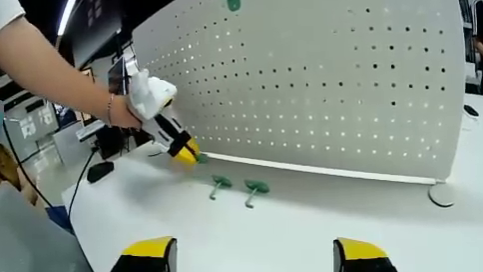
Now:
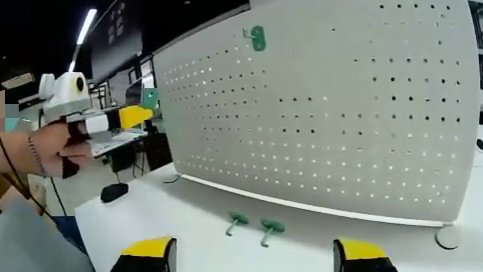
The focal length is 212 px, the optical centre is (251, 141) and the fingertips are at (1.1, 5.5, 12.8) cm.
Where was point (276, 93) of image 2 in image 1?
[254, 52]
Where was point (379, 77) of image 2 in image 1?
[358, 28]
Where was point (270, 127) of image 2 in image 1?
[250, 87]
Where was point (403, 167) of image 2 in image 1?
[389, 119]
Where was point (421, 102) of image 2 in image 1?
[403, 52]
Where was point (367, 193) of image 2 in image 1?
[353, 148]
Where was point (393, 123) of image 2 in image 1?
[376, 74]
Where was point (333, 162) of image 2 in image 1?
[315, 117]
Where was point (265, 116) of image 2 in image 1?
[244, 77]
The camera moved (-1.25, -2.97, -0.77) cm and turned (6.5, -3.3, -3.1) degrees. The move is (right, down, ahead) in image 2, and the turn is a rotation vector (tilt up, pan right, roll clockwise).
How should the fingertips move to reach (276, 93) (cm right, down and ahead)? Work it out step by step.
In image 1: (254, 52)
Lens distortion: too large to triangulate
Estimated depth ≈ 34.5 cm
Right of the camera ≈ 4.3 cm
Down from the camera ≈ -8.1 cm
From the fingertips = (right, down, depth) − fingertips = (4.3, -8.1, 34.5) − (1.1, 5.5, 12.8) = (3.2, -13.6, 21.7) cm
Between the fingers? no
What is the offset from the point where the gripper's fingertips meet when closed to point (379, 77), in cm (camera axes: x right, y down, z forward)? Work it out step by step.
In image 1: (358, 28)
Lens distortion: too large to triangulate
Estimated depth ≈ 24.1 cm
Right of the camera ≈ 17.5 cm
Down from the camera ≈ -8.8 cm
From the fingertips = (right, down, depth) − fingertips = (17.5, -8.8, 24.1) − (1.1, 5.5, 12.8) = (16.4, -14.3, 11.3) cm
Between the fingers? no
